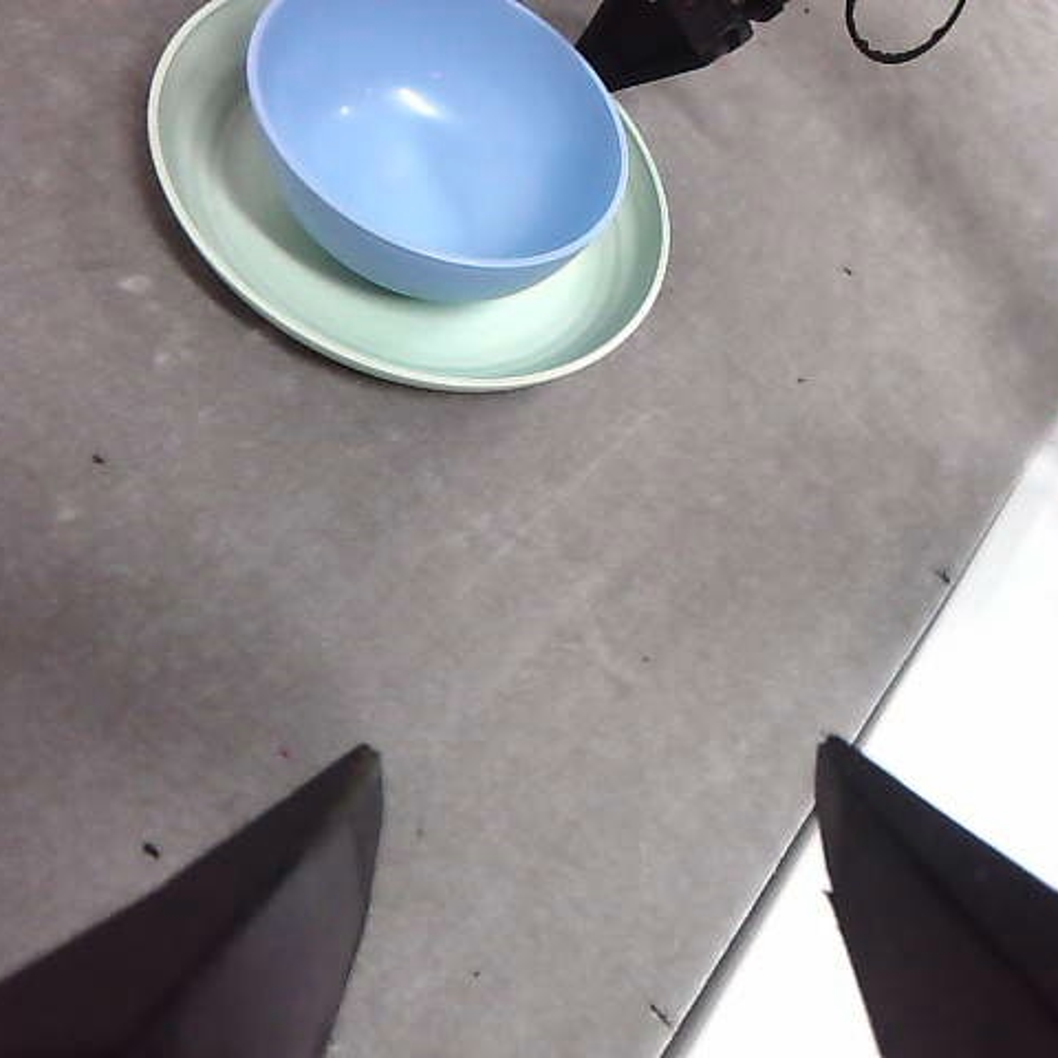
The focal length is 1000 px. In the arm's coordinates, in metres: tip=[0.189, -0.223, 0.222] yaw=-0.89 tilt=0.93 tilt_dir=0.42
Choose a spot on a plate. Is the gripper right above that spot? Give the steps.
Plate: pixel (477, 331)
Going straight down, the gripper lands at: (381, 972)
Gap right in the image: about 0.010 m
Gap up in the image: about 0.226 m
Image right, in the arm's axes = (cos(yaw), sin(yaw)) = (cos(-0.89), sin(-0.89)) = (0.629, -0.777)
Image up, in the arm's axes = (-sin(yaw), cos(yaw)) = (0.777, 0.629)
Move = gap right * image right + gap up * image up = 0.010 * (0.629, -0.777) + 0.226 * (0.777, 0.629) = (0.182, 0.134) m
Target = tip + move = (0.189, -0.223) + (0.182, 0.134) = (0.371, -0.089) m
Distance to move = sqrt(0.182^2 + 0.134^2) = 0.226 m
Lined up (within 0.02 m)? 0.226 >= 0.02, so no
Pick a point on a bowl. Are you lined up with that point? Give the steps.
Bowl: pixel (433, 137)
Going straight down, the gripper lands at: (381, 972)
Gap right in the image: about -0.015 m, ignoring height (the point only appears right of the landing spot because of the viewpoint)
Gap up in the image: about 0.315 m
Image right, in the arm's axes = (cos(yaw), sin(yaw)) = (cos(-0.89), sin(-0.89)) = (0.629, -0.777)
Image up, in the arm's axes = (-sin(yaw), cos(yaw)) = (0.777, 0.629)
Move = gap right * image right + gap up * image up = -0.015 * (0.629, -0.777) + 0.315 * (0.777, 0.629) = (0.235, 0.210) m
Target = tip + move = (0.189, -0.223) + (0.235, 0.210) = (0.424, -0.013) m
Distance to move = sqrt(0.235^2 + 0.210^2) = 0.315 m
Lined up (within 0.02 m)? 0.315 >= 0.02, so no
